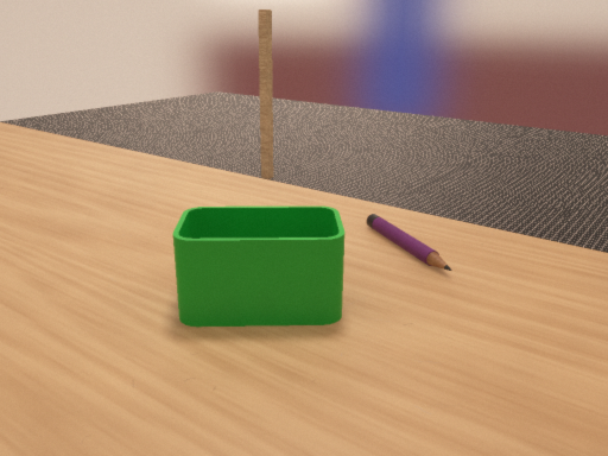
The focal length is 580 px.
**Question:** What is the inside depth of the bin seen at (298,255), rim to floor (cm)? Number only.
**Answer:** 4.1

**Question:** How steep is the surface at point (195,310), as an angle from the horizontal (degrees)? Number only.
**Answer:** 90

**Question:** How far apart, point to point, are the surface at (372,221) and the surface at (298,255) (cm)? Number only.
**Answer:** 13.8

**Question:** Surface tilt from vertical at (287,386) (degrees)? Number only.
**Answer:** 90

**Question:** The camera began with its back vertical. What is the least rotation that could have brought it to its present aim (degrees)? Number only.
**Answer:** 20

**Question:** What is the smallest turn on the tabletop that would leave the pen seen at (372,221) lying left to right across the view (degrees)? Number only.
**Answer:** 67

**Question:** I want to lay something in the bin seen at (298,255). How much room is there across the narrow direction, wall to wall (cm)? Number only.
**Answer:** 4.3

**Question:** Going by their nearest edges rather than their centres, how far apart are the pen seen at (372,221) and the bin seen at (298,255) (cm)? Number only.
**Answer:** 5.9

